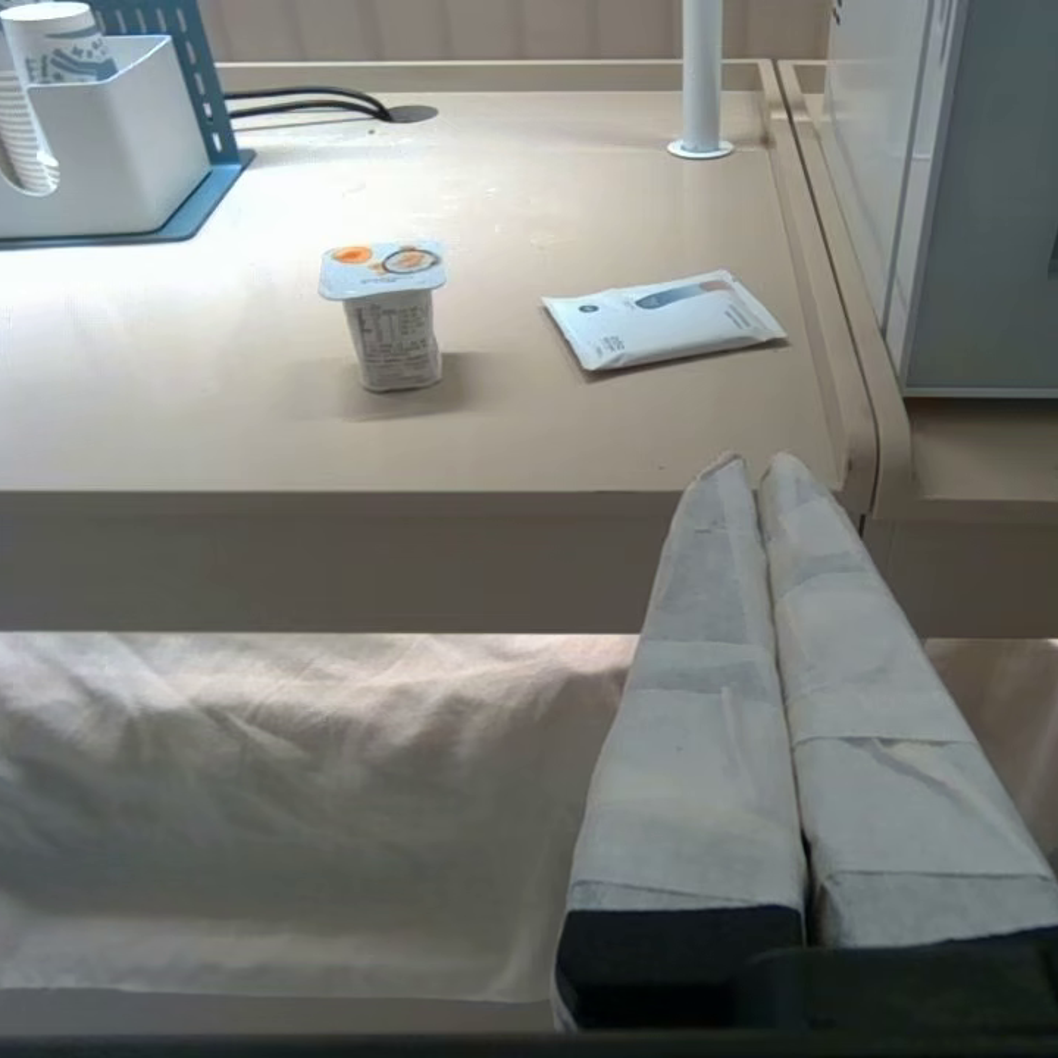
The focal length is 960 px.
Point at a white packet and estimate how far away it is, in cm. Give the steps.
Pixel: (688, 318)
Opposite edges: (565, 336), (762, 304)
Apparent size = sqrt((762 - 565)^2 + (336 - 304)^2) = 200 px
Physical size ≈ 12.3 cm
Distance from the camera = focal length * physical size / apparent size = 960 * 12.3 / 200 = 59.0 cm
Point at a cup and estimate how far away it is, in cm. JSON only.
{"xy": [74, 56], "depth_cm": 62.5}
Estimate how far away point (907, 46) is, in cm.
45.9
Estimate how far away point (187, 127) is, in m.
0.75
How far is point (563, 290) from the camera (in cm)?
61.5
